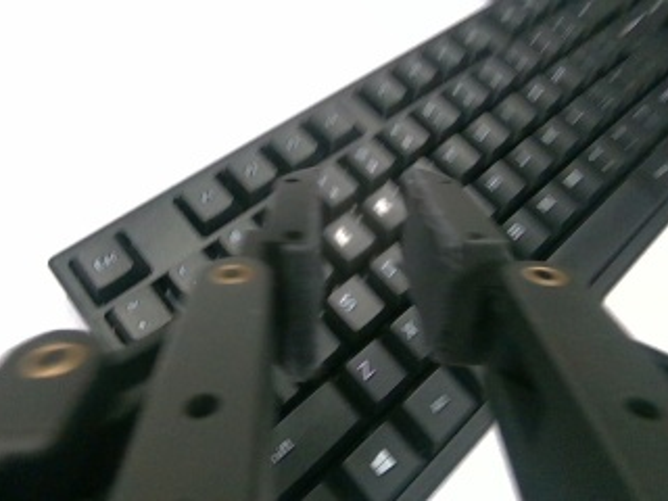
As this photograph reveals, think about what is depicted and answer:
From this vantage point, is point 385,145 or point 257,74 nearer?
point 385,145

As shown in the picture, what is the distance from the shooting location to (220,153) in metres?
0.19

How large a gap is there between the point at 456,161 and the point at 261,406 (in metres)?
0.14

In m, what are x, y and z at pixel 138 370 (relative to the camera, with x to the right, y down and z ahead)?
(-0.031, 0.019, 0.071)

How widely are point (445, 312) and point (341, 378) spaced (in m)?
0.06

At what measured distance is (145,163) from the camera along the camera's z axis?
180mm

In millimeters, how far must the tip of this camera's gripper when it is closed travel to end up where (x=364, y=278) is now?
44

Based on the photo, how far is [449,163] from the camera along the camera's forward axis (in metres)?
0.17

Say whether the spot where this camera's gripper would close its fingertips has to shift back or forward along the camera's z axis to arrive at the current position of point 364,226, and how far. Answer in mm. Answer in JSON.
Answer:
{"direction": "forward", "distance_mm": 49}

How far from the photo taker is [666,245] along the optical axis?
19.2 centimetres

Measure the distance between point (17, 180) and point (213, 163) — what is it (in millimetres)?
77

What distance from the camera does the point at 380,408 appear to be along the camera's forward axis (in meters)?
0.13

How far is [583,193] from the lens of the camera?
0.17 m

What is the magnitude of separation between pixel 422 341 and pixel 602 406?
88mm

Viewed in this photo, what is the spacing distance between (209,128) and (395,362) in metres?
0.12

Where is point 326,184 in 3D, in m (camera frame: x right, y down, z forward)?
(-0.003, -0.023, 0.160)

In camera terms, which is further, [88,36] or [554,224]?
[88,36]

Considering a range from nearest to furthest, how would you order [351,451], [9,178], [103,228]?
1. [351,451]
2. [103,228]
3. [9,178]

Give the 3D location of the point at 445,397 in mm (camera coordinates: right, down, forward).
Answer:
(33, 44, 134)

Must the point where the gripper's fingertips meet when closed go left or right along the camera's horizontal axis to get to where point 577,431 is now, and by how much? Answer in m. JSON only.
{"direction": "right", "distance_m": 0.025}

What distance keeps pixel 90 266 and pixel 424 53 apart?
0.16 meters

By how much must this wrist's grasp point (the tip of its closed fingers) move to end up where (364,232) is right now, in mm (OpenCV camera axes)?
(6, -1, 46)

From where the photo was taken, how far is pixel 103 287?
13.6 cm

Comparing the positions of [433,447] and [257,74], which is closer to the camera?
[433,447]

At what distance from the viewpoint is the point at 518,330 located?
71 mm

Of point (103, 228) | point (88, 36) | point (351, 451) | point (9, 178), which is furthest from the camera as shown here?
point (88, 36)

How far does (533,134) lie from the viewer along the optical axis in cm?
18.4
